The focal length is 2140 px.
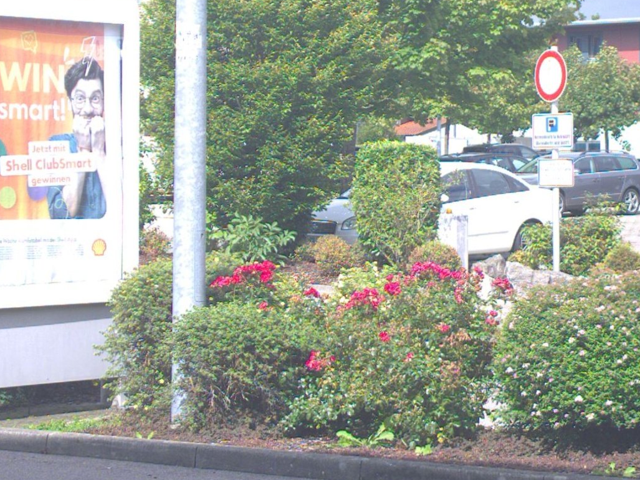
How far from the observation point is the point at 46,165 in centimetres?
1340

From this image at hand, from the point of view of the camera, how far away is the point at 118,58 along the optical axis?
13824 millimetres

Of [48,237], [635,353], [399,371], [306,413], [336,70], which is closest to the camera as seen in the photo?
[635,353]

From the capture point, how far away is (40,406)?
46.8ft

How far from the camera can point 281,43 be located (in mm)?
26408

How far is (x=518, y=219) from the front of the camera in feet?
98.3

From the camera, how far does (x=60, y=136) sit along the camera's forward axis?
13475mm

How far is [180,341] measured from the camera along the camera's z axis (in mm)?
11841

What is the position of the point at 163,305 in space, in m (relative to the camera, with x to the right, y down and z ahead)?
(-0.93, 0.38, 12.69)

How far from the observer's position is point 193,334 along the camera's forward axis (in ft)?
38.4

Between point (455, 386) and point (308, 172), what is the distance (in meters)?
16.1

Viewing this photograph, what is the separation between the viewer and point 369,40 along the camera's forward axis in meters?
27.1

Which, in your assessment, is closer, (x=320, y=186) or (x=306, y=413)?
(x=306, y=413)

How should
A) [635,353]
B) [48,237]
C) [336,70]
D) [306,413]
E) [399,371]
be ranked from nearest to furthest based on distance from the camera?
[635,353], [399,371], [306,413], [48,237], [336,70]

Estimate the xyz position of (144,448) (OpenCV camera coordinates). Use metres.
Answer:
(-0.92, 1.08, 11.22)

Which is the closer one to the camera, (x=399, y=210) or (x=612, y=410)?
(x=612, y=410)

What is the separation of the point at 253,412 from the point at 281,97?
48.5ft

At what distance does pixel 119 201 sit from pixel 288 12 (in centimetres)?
1267

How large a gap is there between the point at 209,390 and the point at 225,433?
249 millimetres

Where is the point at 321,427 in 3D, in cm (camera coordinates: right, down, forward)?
(1, 105, 1203)

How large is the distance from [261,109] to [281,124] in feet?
3.50

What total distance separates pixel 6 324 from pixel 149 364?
933mm

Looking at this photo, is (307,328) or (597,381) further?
(307,328)
